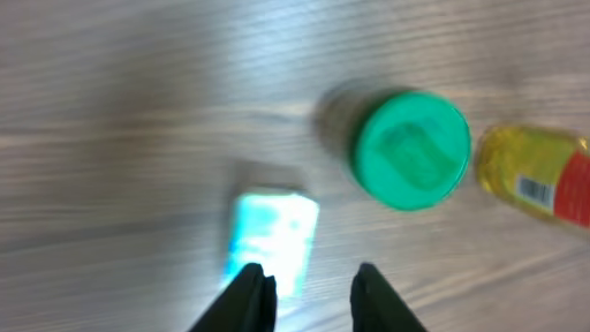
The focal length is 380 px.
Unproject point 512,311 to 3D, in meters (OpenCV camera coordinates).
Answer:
(0.207, 0.139, 0.354)

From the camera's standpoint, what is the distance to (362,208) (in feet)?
0.951

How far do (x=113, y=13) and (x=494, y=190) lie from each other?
0.290m

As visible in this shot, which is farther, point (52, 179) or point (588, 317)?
point (588, 317)

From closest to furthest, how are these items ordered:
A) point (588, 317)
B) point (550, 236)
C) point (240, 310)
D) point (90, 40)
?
point (240, 310) < point (90, 40) < point (550, 236) < point (588, 317)

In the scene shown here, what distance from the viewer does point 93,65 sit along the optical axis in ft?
0.739

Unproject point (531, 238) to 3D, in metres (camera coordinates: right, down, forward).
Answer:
(0.215, 0.065, 0.335)

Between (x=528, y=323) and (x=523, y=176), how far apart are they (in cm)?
19.6

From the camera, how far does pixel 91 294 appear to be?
0.867 feet

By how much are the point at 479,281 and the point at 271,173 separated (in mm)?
219

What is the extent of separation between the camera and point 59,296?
0.853 feet

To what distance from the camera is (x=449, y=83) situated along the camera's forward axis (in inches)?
10.91

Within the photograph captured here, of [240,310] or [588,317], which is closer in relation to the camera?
[240,310]

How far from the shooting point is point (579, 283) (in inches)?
14.28

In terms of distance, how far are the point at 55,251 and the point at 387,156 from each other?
8.77 inches

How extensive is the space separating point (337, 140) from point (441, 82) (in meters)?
0.091

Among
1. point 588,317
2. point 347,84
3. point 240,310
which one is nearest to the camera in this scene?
point 240,310

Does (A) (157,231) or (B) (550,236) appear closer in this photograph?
(A) (157,231)

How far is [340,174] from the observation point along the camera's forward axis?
0.278 m

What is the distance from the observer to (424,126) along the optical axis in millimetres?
188

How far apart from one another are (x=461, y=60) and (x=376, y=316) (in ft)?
0.840

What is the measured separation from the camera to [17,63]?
0.712 ft

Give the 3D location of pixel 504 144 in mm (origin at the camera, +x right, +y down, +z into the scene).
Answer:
(157, -16, 275)
